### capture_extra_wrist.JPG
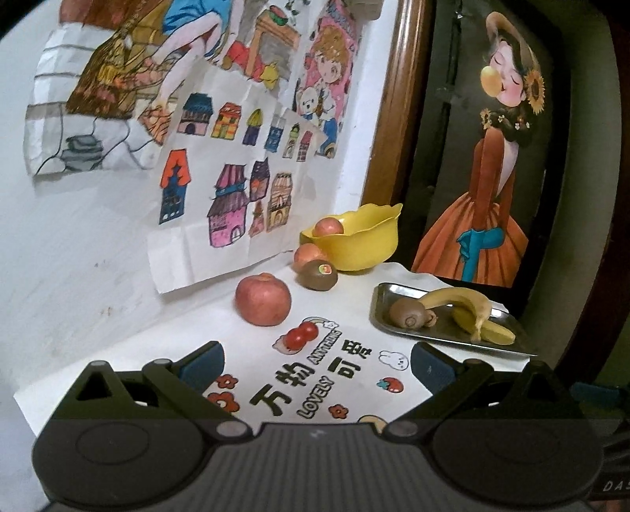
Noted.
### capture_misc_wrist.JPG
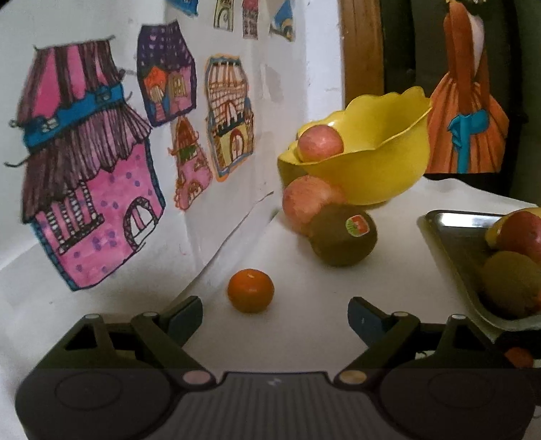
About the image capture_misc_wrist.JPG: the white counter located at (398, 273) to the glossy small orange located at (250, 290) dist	13.7 cm
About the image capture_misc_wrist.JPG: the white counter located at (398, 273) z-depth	22.1 cm
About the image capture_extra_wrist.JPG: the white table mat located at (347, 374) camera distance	30.8 cm
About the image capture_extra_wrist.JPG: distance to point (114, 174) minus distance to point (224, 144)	-11.9 cm
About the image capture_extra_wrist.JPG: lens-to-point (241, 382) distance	26.1 cm
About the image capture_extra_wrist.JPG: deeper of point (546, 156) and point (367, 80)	point (546, 156)
